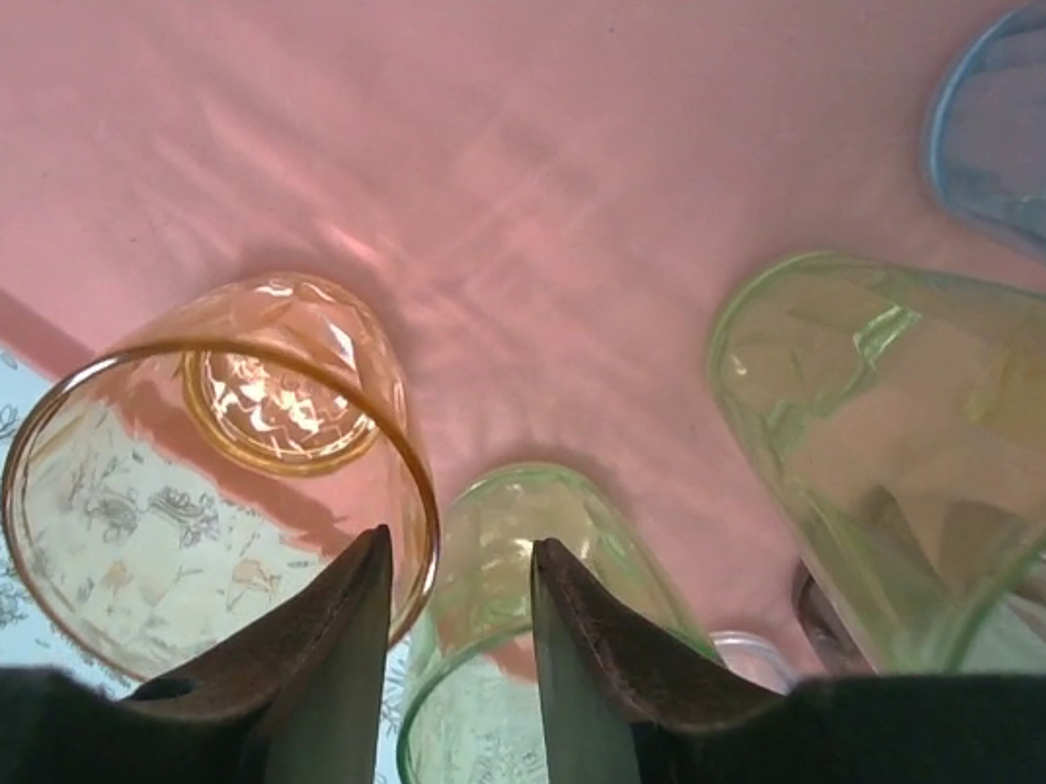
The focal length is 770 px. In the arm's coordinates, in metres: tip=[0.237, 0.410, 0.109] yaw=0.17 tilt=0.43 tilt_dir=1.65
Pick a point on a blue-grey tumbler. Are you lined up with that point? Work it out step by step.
Blue-grey tumbler: at (1023, 125)
Spot straight below the gripper: (452, 385)
Error right in the picture ~ 0.131 m
Error up in the picture ~ 0.075 m
Picture right, in the arm's axes = (cos(yaw), sin(yaw)) = (cos(0.17), sin(0.17)) = (0.986, 0.169)
Picture up, in the arm's axes = (-sin(yaw), cos(yaw)) = (-0.169, 0.986)
Move = error right * picture right + error up * picture up = 0.131 * (0.986, 0.169) + 0.075 * (-0.169, 0.986) = (0.116, 0.096) m
New position = tip + move = (0.237, 0.410) + (0.116, 0.096) = (0.353, 0.506) m
Length of the move = sqrt(0.116**2 + 0.096**2) = 0.151 m
Lined up (within 0.02 m)? 0.151 >= 0.02, so no
